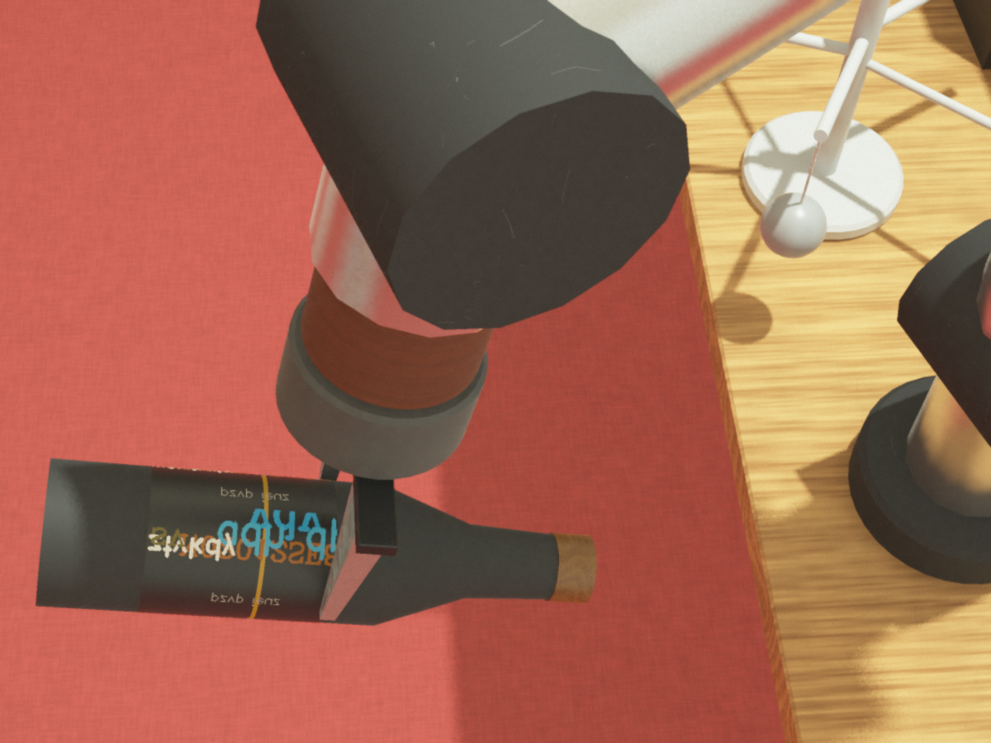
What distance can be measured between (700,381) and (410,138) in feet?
4.87

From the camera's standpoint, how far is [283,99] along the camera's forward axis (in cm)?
212.9

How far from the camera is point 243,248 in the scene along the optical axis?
6.510 ft

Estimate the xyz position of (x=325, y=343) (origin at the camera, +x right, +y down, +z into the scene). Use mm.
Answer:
(-58, -10, 550)

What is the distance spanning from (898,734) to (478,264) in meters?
0.52

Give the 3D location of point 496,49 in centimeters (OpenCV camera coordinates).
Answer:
(0.0, -8.8, 44.0)

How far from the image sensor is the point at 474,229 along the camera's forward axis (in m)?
0.46

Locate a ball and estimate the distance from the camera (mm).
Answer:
(793, 225), 948 mm

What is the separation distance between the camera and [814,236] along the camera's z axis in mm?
952

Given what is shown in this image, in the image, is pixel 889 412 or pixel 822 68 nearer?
pixel 889 412

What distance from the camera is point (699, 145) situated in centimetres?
112.3

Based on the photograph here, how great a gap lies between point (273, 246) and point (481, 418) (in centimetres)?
35.6

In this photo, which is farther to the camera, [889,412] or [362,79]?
[889,412]

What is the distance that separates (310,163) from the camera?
2068 millimetres

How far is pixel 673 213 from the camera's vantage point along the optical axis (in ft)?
6.71

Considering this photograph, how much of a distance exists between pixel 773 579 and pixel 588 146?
533mm

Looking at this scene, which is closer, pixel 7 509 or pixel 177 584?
pixel 177 584

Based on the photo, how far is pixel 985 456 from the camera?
0.87m
